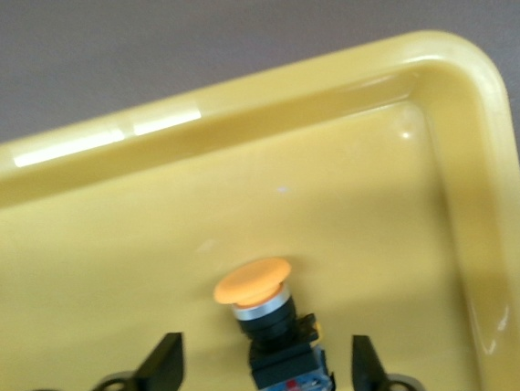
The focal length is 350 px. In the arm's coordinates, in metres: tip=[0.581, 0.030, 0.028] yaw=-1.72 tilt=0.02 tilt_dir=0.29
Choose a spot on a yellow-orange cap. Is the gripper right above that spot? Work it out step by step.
Yellow-orange cap: pixel (254, 281)
Where the gripper would land: (271, 343)
Error right in the picture ≈ -0.009 m
Error up in the picture ≈ 0.030 m
Picture right, in the arm's axes = (cos(yaw), sin(yaw)) = (cos(-1.72), sin(-1.72)) = (-0.149, -0.989)
Picture up, in the arm's axes = (-sin(yaw), cos(yaw)) = (0.989, -0.149)
Move = error right × picture right + error up × picture up = -0.009 × (-0.149, -0.989) + 0.030 × (0.989, -0.149) = (0.031, 0.004) m
Target = tip + move = (0.581, 0.030) + (0.031, 0.004) = (0.612, 0.034) m
Length of the move = √(0.031² + 0.004²) = 0.031 m
Lined up (within 0.02 m)? 0.031 ≥ 0.02, so no
